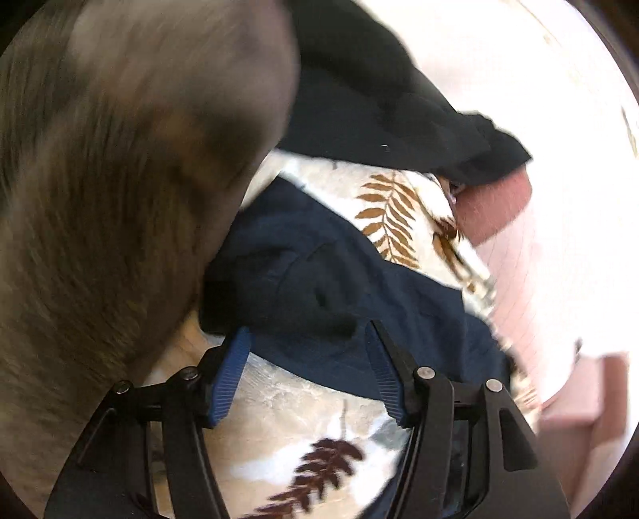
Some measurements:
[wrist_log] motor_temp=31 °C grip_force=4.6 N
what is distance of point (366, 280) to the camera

18.8 cm.

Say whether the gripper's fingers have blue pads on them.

Yes, they do.

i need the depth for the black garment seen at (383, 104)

25.1 cm.

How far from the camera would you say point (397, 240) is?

25.4 cm.

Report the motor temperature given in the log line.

31 °C

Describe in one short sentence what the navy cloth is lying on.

The navy cloth is lying on a pale fabric with a brown leaf pattern.

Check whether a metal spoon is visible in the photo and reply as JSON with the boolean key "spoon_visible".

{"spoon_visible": false}

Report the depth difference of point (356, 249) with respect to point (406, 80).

-5.1 cm.

